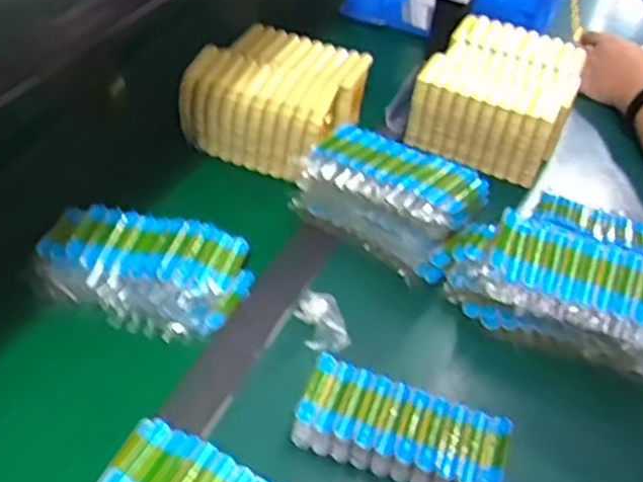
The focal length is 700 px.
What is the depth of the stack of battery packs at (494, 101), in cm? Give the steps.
Edges: (418, 74), (564, 127)
Actual size ≈ 19.0 cm
Size in pixels = √((564 - 418)² + (127 - 74)²) = 155 px
Distance from the camera = focal length · actual size / size in pixels = 700 · 19.0 / 155 = 85.8 cm
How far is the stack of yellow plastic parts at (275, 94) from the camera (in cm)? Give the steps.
Edges: (183, 75), (356, 123)
Actual size ≈ 20.7 cm
Size in pixels = √((356 - 183)² + (123 - 75)²) = 180 px
Distance from the camera = focal length · actual size / size in pixels = 700 · 20.7 / 180 = 80.5 cm
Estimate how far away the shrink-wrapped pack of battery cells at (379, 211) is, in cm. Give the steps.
Edges: (314, 147), (454, 233)
Actual size ≈ 16.4 cm
Size in pixels = √((454 - 314)² + (233 - 147)²) = 164 px
Distance from the camera = focal length · actual size / size in pixels = 700 · 16.4 / 164 = 70.0 cm
